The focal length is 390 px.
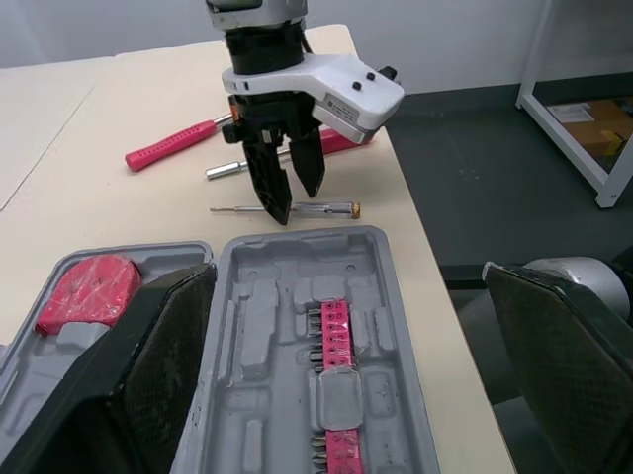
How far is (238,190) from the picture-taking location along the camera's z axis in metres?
0.367

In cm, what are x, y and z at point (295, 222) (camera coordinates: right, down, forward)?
(-2.0, -1.3, 32.9)

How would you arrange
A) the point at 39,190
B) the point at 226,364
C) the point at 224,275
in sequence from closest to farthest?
the point at 226,364 < the point at 224,275 < the point at 39,190

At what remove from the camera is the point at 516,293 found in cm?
8.7

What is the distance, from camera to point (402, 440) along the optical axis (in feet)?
0.659

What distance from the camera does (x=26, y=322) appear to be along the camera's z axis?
0.257 meters

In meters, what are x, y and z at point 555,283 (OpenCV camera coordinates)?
(0.048, 0.009, 0.078)

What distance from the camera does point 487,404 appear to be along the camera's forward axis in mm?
217

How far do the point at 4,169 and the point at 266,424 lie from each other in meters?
0.439

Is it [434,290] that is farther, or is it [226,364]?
[434,290]

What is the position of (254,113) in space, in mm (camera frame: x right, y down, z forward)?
(-42, -81, 251)

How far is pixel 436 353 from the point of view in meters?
0.240

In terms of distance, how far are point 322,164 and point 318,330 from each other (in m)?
0.138

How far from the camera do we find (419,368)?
9.20 inches

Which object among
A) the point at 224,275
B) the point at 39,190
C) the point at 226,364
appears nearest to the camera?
the point at 226,364

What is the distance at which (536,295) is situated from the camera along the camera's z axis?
8.0cm

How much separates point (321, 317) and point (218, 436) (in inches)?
3.46

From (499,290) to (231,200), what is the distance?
0.962ft

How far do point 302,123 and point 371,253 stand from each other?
103 mm

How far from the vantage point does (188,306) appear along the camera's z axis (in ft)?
0.261

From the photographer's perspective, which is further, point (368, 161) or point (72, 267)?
point (368, 161)
